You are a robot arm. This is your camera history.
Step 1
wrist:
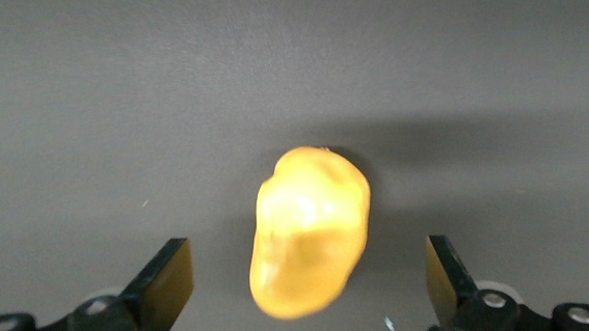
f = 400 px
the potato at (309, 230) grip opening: 0.057 metres
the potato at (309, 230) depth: 0.199 metres
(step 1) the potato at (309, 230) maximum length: 0.088 metres
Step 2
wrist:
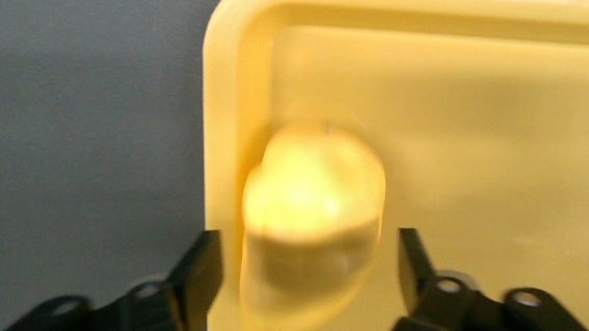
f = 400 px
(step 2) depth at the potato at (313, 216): 0.160 metres
